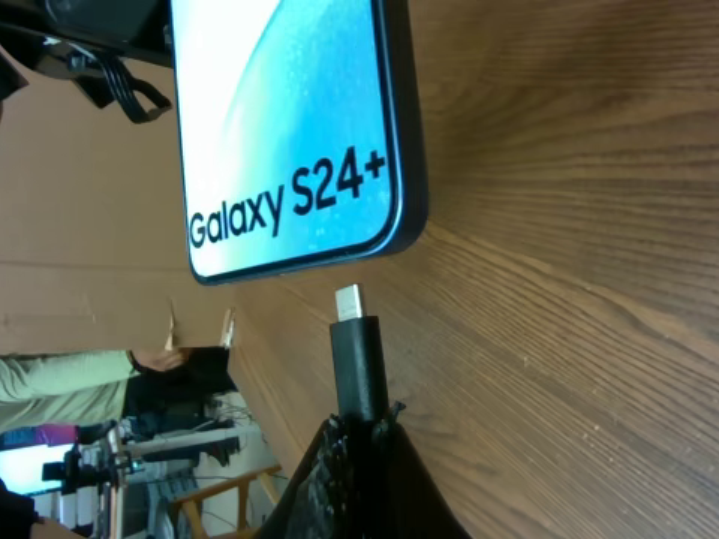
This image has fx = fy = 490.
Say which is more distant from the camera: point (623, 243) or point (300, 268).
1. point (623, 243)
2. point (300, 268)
1
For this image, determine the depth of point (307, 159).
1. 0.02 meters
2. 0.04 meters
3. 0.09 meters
3
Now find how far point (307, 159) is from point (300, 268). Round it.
0.02 meters
